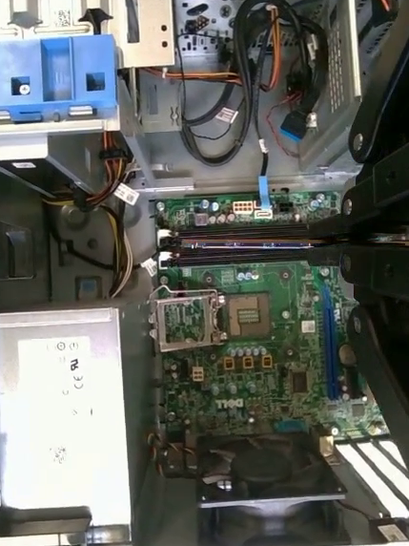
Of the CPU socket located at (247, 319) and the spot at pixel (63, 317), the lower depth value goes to the spot at pixel (63, 317).
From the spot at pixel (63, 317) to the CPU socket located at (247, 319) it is 192 millimeters.
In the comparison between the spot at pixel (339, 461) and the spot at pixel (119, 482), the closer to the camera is the spot at pixel (119, 482).
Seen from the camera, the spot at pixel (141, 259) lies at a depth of 377 millimeters.
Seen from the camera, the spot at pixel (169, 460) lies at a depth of 315 millimeters.
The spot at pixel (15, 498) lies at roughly 223 millimeters from the camera.
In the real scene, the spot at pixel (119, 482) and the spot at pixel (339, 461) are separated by 207 millimeters, point to point.
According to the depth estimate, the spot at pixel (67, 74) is 219 millimeters from the camera.
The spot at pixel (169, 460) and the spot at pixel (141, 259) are 185 millimeters apart.
